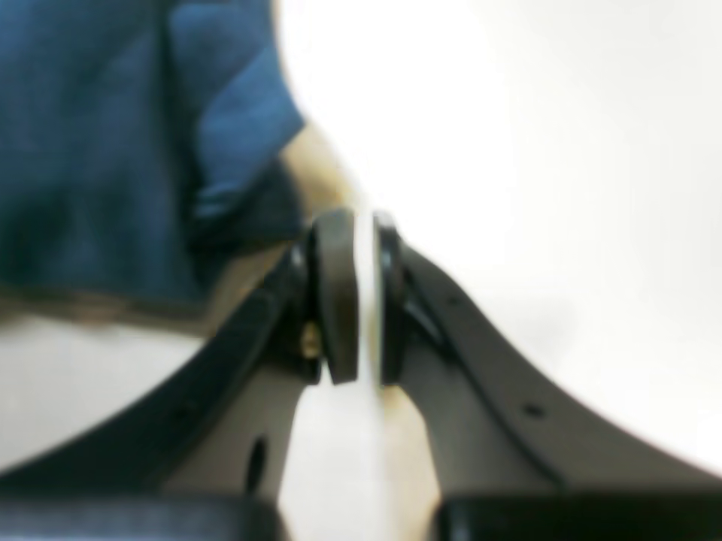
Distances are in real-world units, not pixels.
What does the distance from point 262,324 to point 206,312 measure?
0.251ft

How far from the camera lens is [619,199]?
0.119 meters

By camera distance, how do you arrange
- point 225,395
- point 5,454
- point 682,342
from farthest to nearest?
point 5,454, point 682,342, point 225,395

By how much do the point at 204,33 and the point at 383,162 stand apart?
0.074m

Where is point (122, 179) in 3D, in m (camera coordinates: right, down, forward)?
(-0.081, -0.031, 0.140)

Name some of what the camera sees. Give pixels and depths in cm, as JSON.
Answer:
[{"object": "shirt", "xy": [68, 143], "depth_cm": 14.0}]

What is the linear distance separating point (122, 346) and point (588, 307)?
0.160 metres

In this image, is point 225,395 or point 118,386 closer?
point 225,395

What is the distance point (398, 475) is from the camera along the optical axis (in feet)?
0.429

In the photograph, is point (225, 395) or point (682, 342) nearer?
point (225, 395)

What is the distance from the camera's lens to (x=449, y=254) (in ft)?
0.424

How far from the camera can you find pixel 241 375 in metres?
0.065

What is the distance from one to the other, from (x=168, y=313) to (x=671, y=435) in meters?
0.163

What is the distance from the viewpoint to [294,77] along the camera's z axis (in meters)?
0.142

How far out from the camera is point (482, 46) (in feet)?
0.426

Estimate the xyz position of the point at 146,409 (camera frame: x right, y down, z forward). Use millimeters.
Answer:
(-30, 19, 57)

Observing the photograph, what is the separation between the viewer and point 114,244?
143mm

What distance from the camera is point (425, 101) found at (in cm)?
13.3
